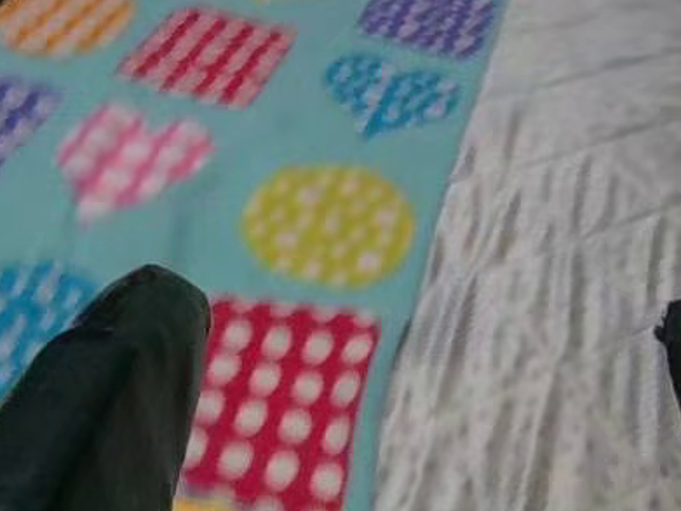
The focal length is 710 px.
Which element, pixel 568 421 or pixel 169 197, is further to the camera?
pixel 169 197

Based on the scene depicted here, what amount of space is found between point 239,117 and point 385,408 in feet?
1.018

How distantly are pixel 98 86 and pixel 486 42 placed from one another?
15.53 inches

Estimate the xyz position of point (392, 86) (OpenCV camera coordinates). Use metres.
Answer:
(0.051, -0.161, 0.688)

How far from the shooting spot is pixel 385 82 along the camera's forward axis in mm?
691

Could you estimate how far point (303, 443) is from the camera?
0.426 meters

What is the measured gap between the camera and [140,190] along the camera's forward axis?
56.6 cm

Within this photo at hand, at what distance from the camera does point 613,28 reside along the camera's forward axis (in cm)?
80.8

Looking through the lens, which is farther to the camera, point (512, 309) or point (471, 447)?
point (512, 309)

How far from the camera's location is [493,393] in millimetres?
464

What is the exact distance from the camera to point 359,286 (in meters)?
0.513

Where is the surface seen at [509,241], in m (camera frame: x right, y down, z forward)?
(0.135, -0.010, 0.561)

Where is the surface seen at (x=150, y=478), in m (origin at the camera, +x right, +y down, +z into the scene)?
(-0.021, 0.025, 0.080)

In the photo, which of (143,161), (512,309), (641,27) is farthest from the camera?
(641,27)

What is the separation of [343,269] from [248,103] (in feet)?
0.695

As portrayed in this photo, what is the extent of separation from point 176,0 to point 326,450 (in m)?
0.527

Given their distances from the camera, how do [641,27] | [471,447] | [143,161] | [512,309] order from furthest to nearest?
[641,27]
[143,161]
[512,309]
[471,447]

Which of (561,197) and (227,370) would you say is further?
(561,197)

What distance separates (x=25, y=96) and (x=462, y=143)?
15.06 inches

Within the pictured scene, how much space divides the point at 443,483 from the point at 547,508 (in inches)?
2.52

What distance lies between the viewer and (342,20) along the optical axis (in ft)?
2.483

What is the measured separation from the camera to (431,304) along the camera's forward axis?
0.512m

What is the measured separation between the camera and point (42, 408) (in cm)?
6.5
